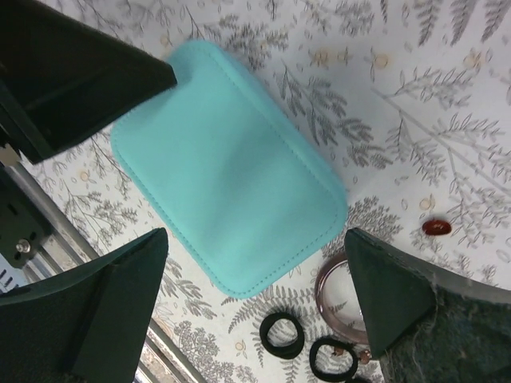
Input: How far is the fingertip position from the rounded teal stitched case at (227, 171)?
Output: 65 millimetres away.
